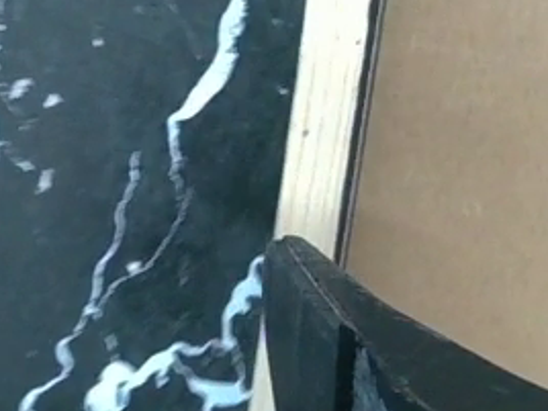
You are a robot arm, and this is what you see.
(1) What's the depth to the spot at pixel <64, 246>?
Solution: 25.4 cm
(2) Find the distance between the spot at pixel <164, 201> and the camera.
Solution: 24.1 cm
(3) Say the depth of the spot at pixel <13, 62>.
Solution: 25.1 cm
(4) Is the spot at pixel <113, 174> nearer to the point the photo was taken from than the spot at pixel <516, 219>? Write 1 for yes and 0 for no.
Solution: 0
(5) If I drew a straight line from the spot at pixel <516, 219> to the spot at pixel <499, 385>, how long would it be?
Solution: 12.0 cm
